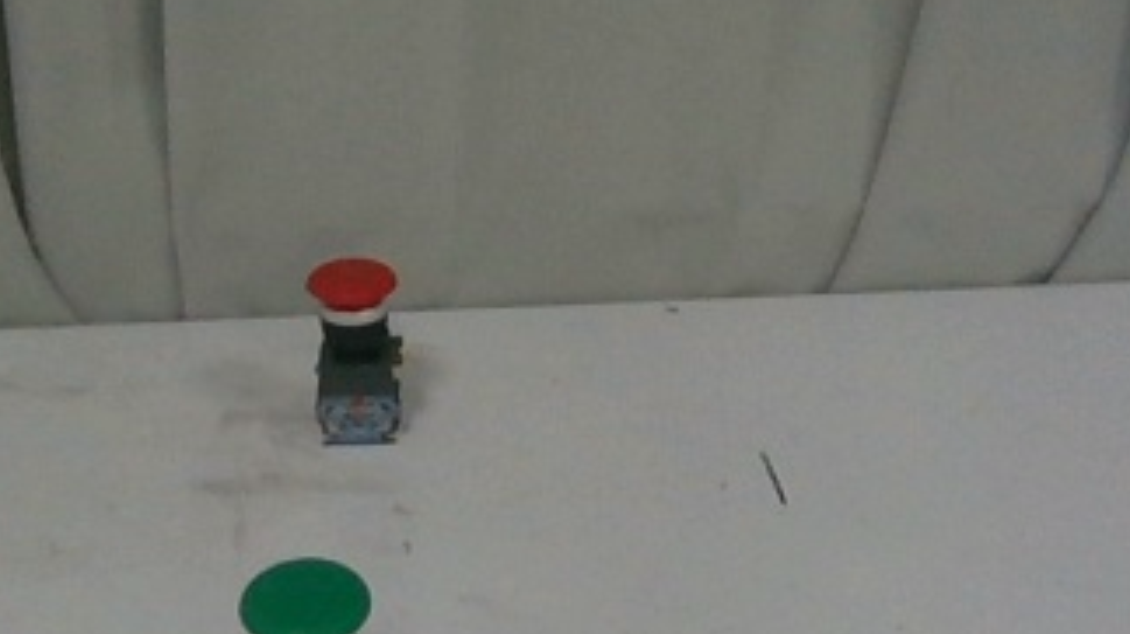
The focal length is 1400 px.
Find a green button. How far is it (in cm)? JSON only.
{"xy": [306, 607], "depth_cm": 40.2}
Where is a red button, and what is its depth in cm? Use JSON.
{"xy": [351, 281], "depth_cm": 58.5}
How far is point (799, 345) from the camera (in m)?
0.681
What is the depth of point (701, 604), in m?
0.518
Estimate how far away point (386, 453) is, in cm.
60.8
